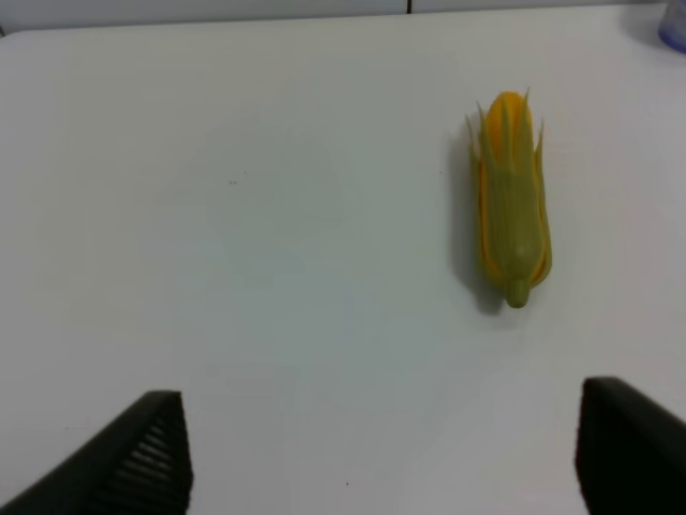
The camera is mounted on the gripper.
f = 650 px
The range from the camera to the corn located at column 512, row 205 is 435 millimeters.
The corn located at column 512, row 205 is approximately 46 millimeters in width.
